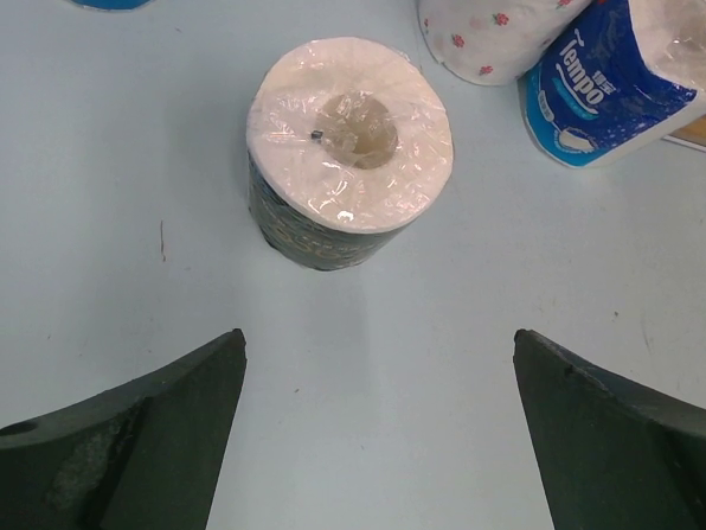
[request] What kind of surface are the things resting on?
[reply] A plain, pale grey surface with small marks
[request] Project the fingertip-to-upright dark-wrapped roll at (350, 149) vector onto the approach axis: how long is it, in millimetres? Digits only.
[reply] 105
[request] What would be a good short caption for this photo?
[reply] Gripper reaching toward wrapped paper rolls
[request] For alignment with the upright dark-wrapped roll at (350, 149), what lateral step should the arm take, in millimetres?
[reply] left by 13
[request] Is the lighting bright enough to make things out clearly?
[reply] Yes, it's fairly even, with glints on the plastic
